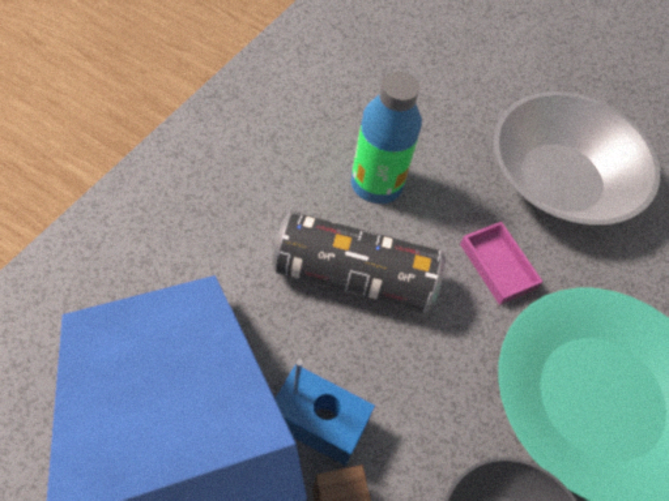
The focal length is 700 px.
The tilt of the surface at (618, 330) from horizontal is 24 deg.
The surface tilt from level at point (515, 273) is 1 deg.
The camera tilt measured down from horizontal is 59 deg.
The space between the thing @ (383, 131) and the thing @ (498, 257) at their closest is 7 centimeters.
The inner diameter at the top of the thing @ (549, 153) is 14 centimeters.
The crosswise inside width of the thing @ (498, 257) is 4 centimeters.
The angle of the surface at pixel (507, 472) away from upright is 28 deg.
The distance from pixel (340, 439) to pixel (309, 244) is 15 centimeters.
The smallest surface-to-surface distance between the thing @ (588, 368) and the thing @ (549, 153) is 5 centimeters.
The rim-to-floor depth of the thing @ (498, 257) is 1 centimeter.
